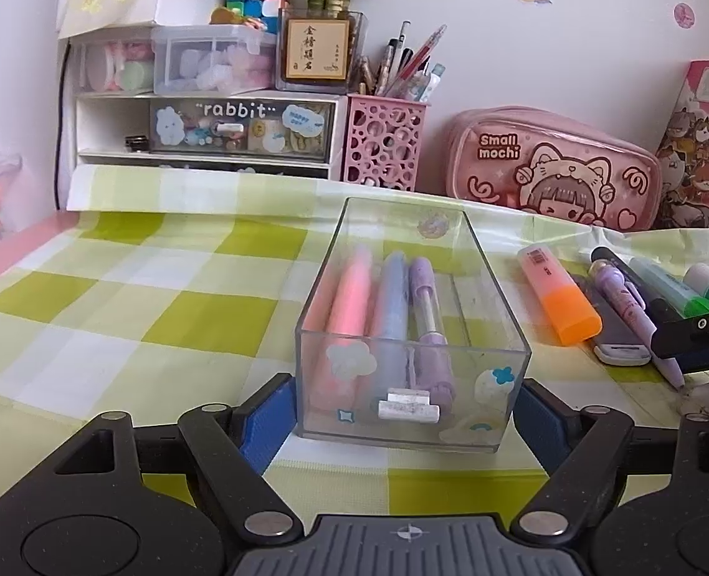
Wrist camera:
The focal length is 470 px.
Need depth of the point at <126, 487> from the camera. Answer in a sentence.
Answer: It's 7.0 cm away.
Need depth of the point at <242, 209> from the camera. Answer in a sentence.
Answer: It's 32.3 cm away.
Need depth of the point at <675, 285> from the camera. Answer in a sentence.
Answer: It's 28.5 cm away.
Need depth of the point at <431, 434> from the camera. Answer in a sentence.
Answer: It's 14.3 cm away.
Need depth of the point at <612, 364> from the camera. Answer in a sentence.
Answer: It's 21.1 cm away.
Need depth of the point at <171, 549> from the camera. Answer in a sentence.
Answer: It's 5.7 cm away.
Please compute the straight-line distance between the point at <612, 364> and the point at <431, 434>. Tell me briefly.
Answer: roughly 12.8 cm
